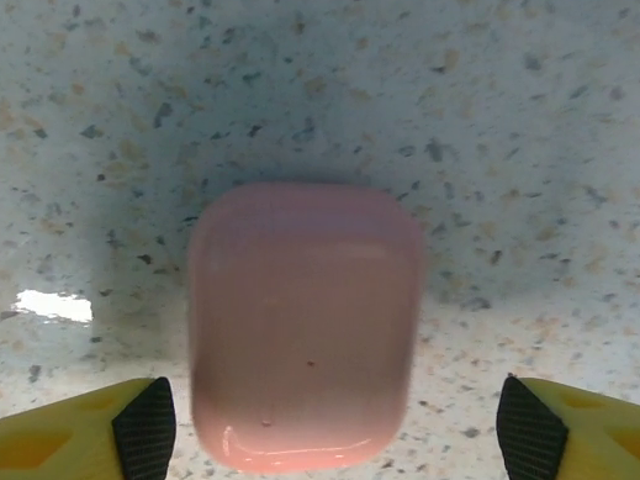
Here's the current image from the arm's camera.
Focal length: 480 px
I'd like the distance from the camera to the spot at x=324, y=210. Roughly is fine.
9 centimeters
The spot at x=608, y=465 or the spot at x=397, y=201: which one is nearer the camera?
the spot at x=608, y=465
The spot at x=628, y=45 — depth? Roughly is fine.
10 centimeters
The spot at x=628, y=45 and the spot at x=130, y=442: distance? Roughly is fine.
12 centimeters
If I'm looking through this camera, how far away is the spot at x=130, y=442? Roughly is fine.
8 centimeters
